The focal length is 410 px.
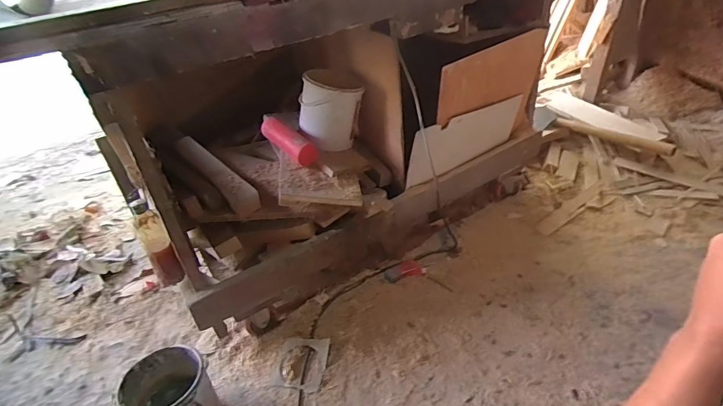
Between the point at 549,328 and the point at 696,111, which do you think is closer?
the point at 549,328

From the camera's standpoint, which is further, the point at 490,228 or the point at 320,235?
the point at 490,228

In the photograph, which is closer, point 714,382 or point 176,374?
point 714,382

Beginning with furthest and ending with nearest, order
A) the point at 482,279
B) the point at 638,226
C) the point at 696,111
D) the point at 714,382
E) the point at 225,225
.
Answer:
1. the point at 696,111
2. the point at 638,226
3. the point at 482,279
4. the point at 225,225
5. the point at 714,382

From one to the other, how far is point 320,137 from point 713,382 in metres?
1.033

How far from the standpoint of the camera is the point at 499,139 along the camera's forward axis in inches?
55.14

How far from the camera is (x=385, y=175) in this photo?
4.147ft

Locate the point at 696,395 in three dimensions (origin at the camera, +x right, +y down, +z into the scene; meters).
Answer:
(0.259, 0.149, 0.318)

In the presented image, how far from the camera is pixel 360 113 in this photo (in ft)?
4.162

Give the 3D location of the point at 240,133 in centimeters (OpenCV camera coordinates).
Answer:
(-48.0, -27.7, 163.4)

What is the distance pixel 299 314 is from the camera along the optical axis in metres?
1.206

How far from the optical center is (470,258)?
135.5cm

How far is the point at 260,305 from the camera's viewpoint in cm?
114.0

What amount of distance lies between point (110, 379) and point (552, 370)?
3.910ft

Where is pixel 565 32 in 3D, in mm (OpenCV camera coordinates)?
(1219, -1019, 2451)

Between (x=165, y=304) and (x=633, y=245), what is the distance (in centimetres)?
154.3

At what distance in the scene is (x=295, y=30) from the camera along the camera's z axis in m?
0.833

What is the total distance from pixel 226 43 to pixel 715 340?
2.720ft

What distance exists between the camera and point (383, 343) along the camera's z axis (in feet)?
3.728

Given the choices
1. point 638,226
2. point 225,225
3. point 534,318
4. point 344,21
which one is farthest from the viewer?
point 638,226

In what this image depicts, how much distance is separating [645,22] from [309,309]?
87.35 inches

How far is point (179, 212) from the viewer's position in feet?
3.062

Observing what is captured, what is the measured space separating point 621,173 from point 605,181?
9.4 cm
